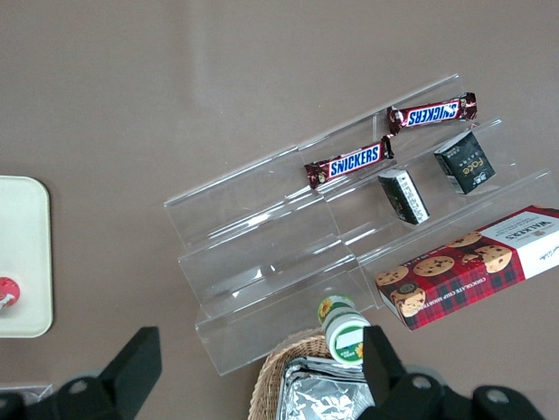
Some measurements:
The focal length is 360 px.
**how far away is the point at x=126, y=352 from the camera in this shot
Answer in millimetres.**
120 mm

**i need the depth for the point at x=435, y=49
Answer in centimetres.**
56.1 cm

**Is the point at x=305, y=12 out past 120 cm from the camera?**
no

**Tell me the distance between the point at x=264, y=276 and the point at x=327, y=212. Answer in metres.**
0.148 m

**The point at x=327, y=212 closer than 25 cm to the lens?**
no

